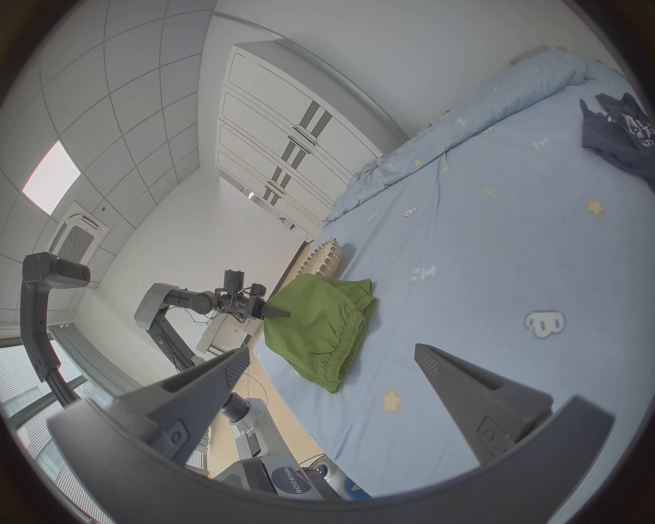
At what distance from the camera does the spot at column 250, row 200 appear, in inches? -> I'd say 134.8 in.
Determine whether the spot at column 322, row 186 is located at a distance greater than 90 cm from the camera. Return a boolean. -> True
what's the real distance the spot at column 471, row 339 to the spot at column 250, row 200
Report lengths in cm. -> I'd say 396.7 cm.
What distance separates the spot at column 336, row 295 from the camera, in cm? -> That's 40.7 cm.
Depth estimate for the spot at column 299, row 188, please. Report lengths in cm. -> Close to 180.1 cm.
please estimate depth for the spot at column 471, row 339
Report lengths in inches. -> The camera is 7.2 in from the spot at column 471, row 339.
